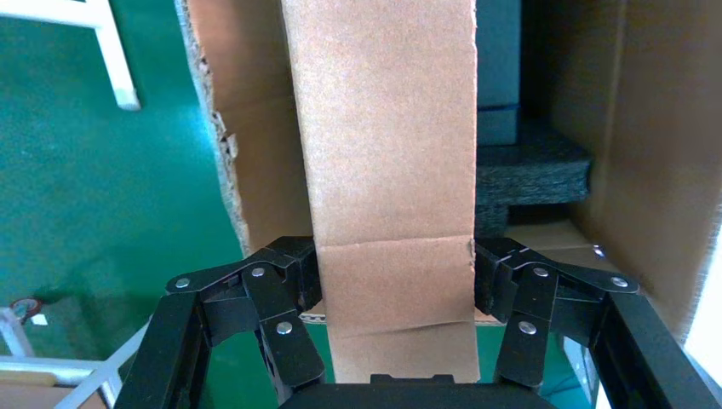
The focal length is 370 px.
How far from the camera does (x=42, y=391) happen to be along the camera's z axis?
1009 mm

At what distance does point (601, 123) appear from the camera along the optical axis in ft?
1.067

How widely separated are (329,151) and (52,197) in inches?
68.50

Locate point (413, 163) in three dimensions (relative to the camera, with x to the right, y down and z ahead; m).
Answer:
(0.016, -0.015, 0.119)

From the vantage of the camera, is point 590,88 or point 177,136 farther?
point 177,136

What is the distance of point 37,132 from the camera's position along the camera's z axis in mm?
1284

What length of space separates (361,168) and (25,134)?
5.528 feet

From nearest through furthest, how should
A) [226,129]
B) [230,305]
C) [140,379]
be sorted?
[140,379], [230,305], [226,129]

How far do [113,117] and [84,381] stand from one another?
0.798 metres

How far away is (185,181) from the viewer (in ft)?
4.187

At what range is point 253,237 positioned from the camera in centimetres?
26.3

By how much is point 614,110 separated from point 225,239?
1287 mm

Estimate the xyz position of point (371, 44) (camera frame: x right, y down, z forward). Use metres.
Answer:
(0.003, -0.048, 0.109)

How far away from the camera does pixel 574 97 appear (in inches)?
14.75

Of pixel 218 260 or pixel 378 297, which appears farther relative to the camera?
pixel 218 260

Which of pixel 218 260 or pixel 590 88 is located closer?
pixel 590 88

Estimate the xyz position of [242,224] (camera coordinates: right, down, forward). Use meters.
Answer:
(-0.082, 0.011, 0.252)

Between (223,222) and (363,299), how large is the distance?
1294 mm

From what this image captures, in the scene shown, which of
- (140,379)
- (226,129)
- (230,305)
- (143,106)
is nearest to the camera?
(140,379)

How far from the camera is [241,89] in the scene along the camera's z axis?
0.244 m

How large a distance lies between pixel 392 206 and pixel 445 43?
52 millimetres

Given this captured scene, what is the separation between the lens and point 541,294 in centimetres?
10.5

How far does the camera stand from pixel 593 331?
4.36 inches
